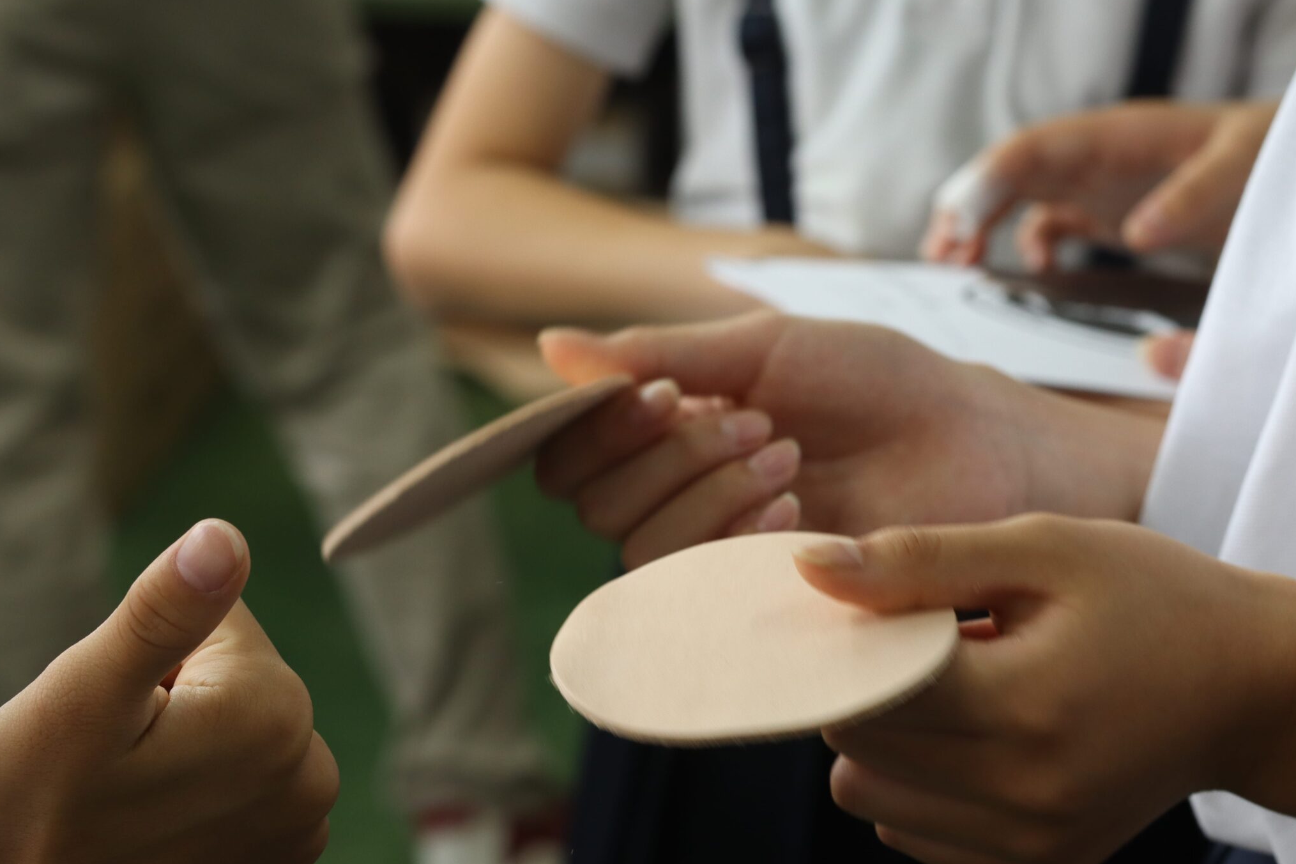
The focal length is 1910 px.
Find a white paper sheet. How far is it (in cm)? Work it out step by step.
Location: (950, 321)
Edge pixels: (718, 258), (1173, 386)
Apparent span = √((1173 − 718)² + (386 − 258)²) = 473 px
True span ≈ 17.5 cm
Distance = focal length × true span / apparent span = 1910 × 17.5 / 473 = 70.7 cm
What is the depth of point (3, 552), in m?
1.05
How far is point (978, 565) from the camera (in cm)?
44.3
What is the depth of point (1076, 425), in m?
0.63
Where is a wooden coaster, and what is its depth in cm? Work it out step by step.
Location: (738, 651)
Edge pixels: (555, 651), (953, 647)
Apparent span = √((953 − 555)² + (651 − 647)²) = 398 px
True span ≈ 9.0 cm
Distance = focal length × true span / apparent span = 1910 × 9.0 / 398 = 43.2 cm
